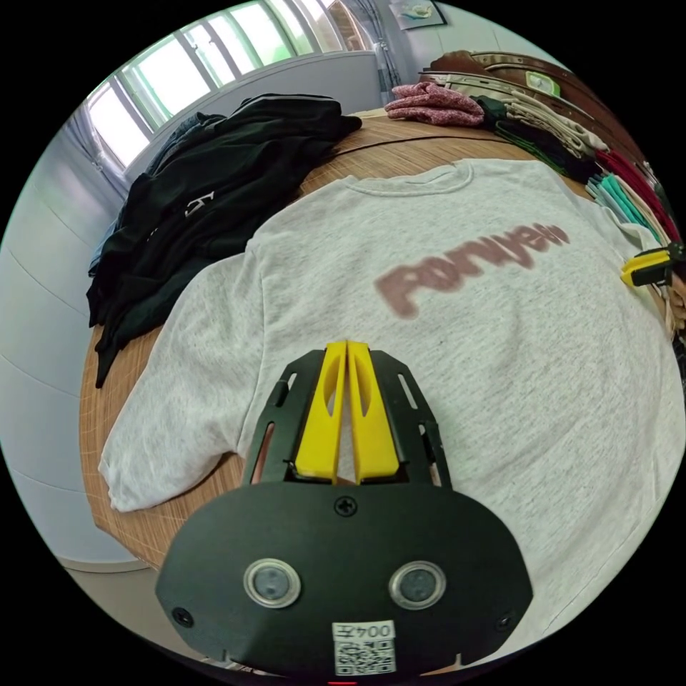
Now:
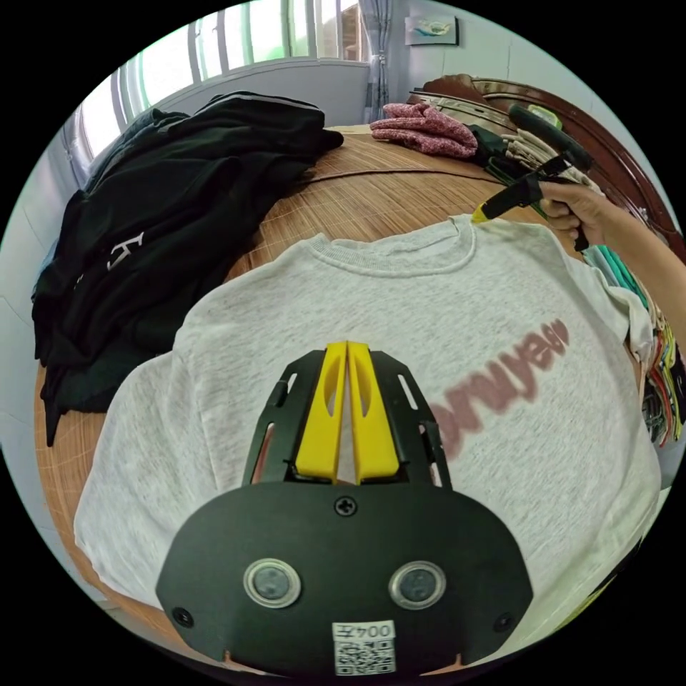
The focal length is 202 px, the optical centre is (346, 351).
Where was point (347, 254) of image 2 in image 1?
[371, 184]
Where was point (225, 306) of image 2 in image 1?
[282, 223]
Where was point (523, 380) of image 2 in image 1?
[516, 252]
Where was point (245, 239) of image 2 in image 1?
[291, 192]
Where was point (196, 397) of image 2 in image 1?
[259, 270]
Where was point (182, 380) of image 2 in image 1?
[250, 264]
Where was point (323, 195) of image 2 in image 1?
[347, 162]
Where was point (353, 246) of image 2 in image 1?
[375, 180]
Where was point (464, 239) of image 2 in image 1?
[461, 172]
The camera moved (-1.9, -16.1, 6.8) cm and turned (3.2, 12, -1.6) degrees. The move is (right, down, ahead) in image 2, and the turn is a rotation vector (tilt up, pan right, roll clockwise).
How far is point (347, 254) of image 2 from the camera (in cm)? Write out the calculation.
In image 1: (371, 184)
Lens distortion: too large to triangulate
Depth ≈ 26.0 cm
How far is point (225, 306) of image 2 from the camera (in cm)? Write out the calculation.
In image 1: (282, 223)
Lens distortion: too large to triangulate
Depth ≈ 22.2 cm
